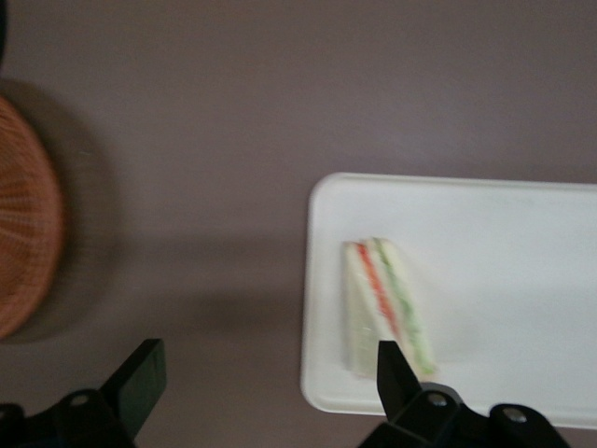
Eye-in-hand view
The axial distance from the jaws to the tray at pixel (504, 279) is 21.6 cm.
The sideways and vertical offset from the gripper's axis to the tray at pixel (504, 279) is 23.0 cm right and 3.8 cm down.
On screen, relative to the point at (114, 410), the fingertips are higher.
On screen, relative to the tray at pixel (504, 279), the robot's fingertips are lower.
